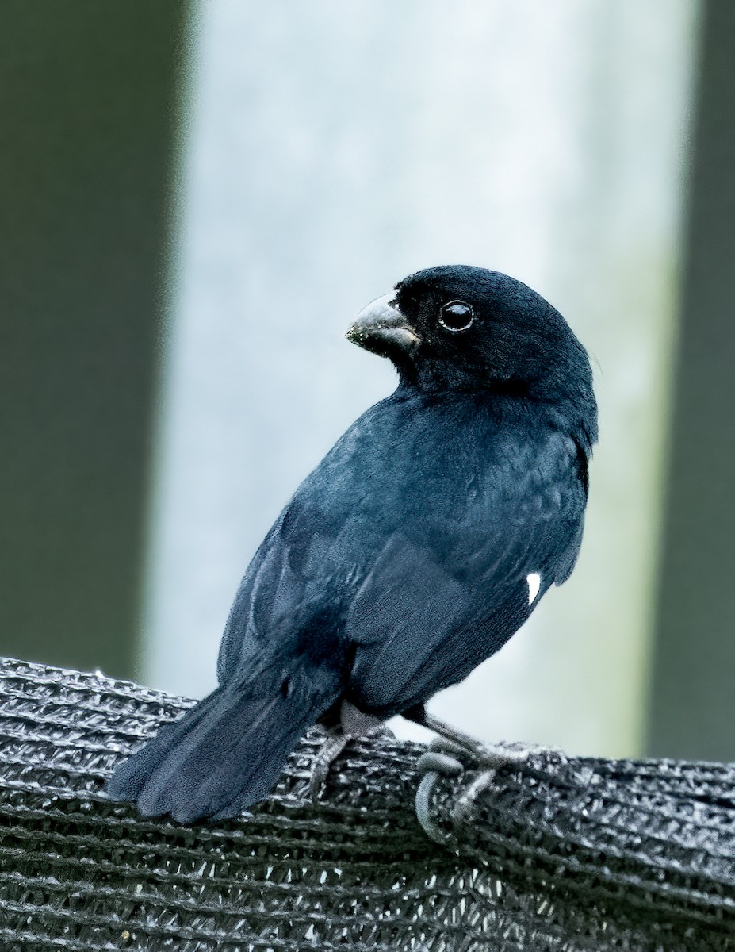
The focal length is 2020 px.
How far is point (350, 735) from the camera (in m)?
0.31
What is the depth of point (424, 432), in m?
0.35
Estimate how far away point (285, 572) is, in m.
0.33
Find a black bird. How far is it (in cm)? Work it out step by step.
Position in the image: (397, 539)
Edges: (188, 822), (560, 315)
Span in pixels = sqrt((560 - 188)^2 + (822 - 315)^2) = 629 px
True span ≈ 10.3 cm
Distance = focal length * true span / span in pixels = 2020 * 10.3 / 629 = 33.1 cm
